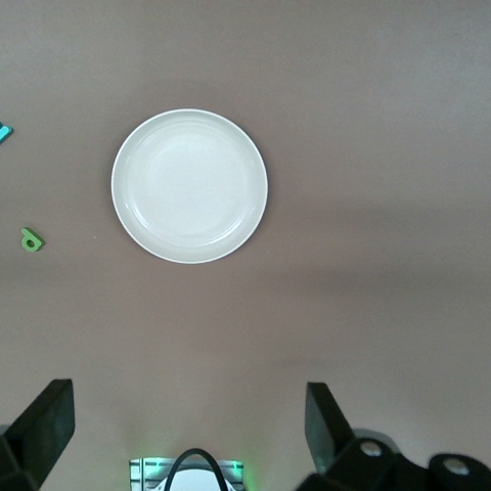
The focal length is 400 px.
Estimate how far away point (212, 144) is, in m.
0.506
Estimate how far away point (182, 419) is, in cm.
65.0
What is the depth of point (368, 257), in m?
0.563
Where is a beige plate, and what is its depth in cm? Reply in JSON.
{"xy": [188, 184], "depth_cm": 52.3}
